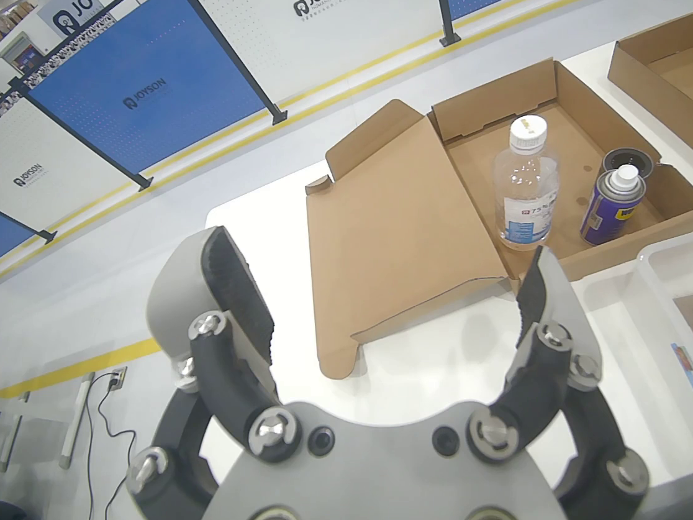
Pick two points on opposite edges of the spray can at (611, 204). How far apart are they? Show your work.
Physical size ≈ 4.5 cm
Edges: (593, 193), (630, 216)
Size in pixels = √((630 − 593)² + (216 − 193)²) = 44 px
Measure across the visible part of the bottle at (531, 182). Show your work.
Physical size ≈ 6.1 cm
Edges: (494, 184), (559, 181)
Size in pixels = √((559 − 494)² + (184 − 181)²) = 65 px
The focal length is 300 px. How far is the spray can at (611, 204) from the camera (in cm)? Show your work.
Depth = focal length × physical size ÷ size in pixels = 300 × 4.5 ÷ 44 = 30.7 cm
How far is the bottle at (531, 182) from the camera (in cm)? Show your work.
Depth = focal length × physical size ÷ size in pixels = 300 × 6.1 ÷ 65 = 28.2 cm
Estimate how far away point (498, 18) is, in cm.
209.6
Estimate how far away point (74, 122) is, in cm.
214.9
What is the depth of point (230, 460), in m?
0.374
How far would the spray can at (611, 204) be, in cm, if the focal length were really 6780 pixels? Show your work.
Depth = focal length × physical size ÷ size in pixels = 6780 × 4.5 ÷ 44 = 693.4 cm
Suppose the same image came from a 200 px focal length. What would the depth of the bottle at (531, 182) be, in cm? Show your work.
Depth = focal length × physical size ÷ size in pixels = 200 × 6.1 ÷ 65 = 18.8 cm
